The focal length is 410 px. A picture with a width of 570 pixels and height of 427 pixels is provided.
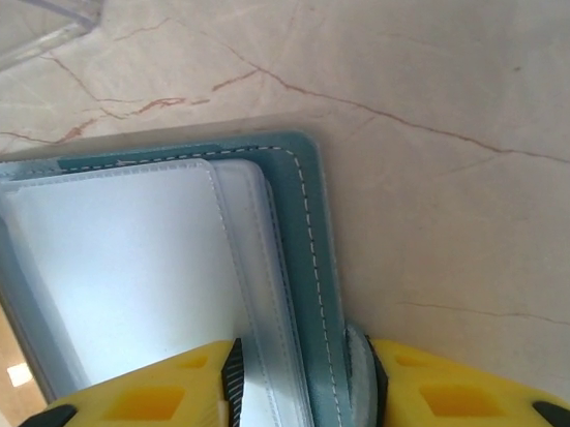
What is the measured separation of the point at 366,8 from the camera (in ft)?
0.213

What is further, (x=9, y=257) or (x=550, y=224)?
(x=9, y=257)

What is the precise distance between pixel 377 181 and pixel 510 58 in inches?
1.15

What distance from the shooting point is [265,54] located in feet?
0.237

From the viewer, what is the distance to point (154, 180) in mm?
86

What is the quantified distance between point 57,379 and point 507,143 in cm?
13.0

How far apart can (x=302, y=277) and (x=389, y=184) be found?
2.6cm

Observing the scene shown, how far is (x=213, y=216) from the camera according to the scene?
8.5 centimetres

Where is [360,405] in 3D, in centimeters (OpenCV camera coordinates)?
(1.6, 4.0, 8.4)

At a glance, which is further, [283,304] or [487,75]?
[283,304]

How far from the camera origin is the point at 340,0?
0.215ft

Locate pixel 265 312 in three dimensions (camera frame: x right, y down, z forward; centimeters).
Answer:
(-0.4, 2.2, 9.0)

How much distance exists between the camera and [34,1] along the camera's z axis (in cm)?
8.1

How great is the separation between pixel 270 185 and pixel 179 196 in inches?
0.79

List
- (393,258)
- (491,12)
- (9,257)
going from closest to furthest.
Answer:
(491,12), (393,258), (9,257)

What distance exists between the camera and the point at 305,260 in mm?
83

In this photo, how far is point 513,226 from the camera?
0.236 ft

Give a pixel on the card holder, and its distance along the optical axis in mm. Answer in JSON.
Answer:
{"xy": [124, 269], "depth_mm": 96}
